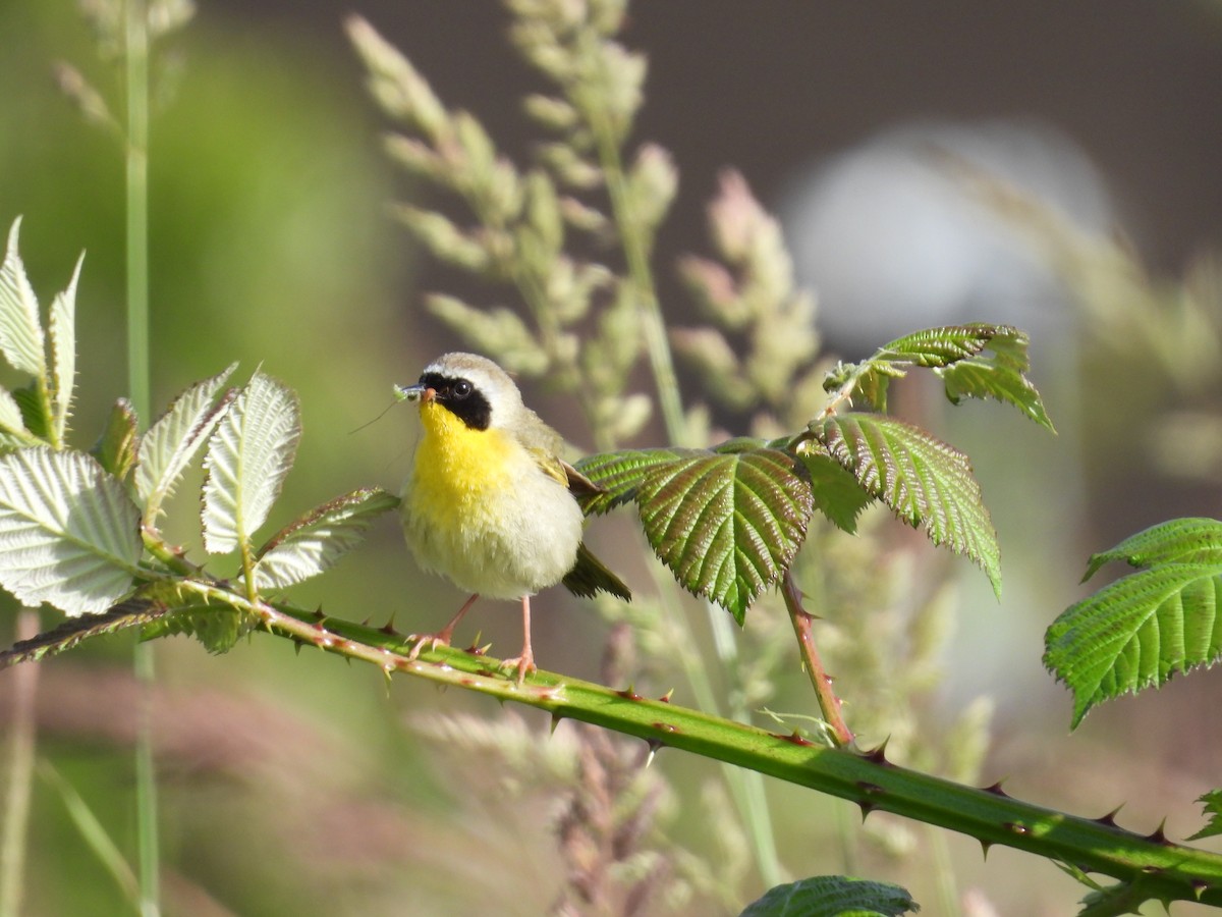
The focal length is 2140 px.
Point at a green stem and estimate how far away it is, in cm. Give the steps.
Position in the image: (815, 662)
Edges: (784, 574), (844, 746)
Size in the image = sqrt((844 - 784)^2 + (746 - 574)^2) = 182 px
True size ≈ 4.4 cm
Depth = focal length * true size / size in the image = 2140 * 4.4 / 182 = 51.7 cm
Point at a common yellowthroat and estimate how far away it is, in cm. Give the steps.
Position in the image: (494, 495)
Edges: (442, 356), (533, 666)
Size in the image = sqrt((533 - 442)^2 + (666 - 356)^2) = 323 px
True size ≈ 10.7 cm
Depth = focal length * true size / size in the image = 2140 * 10.7 / 323 = 70.9 cm
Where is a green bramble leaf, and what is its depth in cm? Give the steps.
Position in the image: (711, 513)
Edges: (576, 466), (799, 542)
Size in the image = sqrt((799 - 576)^2 + (542 - 466)^2) = 236 px
True size ≈ 5.5 cm
Depth = focal length * true size / size in the image = 2140 * 5.5 / 236 = 49.9 cm
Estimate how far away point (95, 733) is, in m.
0.820
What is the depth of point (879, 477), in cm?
49.6
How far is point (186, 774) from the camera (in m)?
0.818
